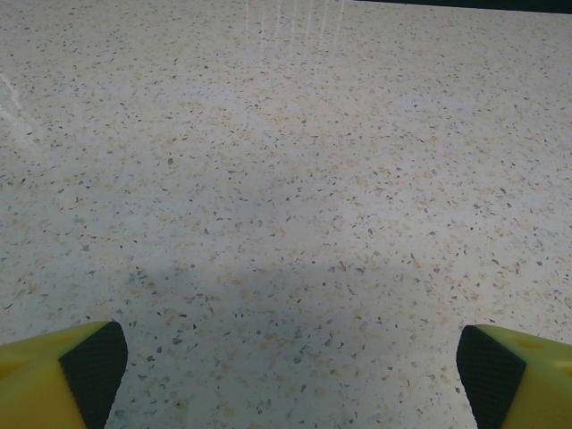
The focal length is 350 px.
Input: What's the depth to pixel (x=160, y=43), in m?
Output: 0.297
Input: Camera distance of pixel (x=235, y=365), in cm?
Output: 14.9
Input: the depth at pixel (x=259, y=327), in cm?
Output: 15.9
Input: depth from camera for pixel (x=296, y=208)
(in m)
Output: 0.201
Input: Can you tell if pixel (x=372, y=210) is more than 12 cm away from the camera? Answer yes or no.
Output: yes
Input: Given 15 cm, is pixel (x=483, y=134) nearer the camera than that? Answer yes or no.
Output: no
